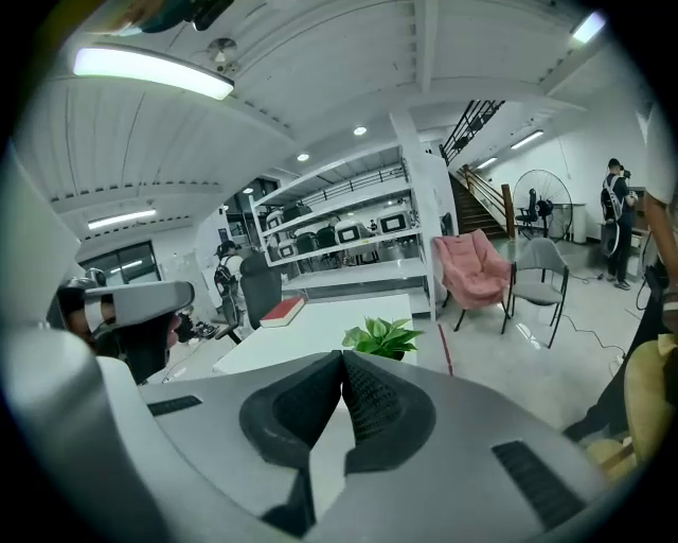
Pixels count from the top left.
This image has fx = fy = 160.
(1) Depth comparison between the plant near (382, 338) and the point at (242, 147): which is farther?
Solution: the point at (242, 147)
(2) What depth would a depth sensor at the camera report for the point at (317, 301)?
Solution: 8.7ft
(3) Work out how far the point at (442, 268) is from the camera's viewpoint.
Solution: 5.7ft
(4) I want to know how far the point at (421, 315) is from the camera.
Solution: 5.9ft
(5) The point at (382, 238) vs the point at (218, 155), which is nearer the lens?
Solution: the point at (382, 238)
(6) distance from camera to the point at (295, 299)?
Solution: 3.4ft
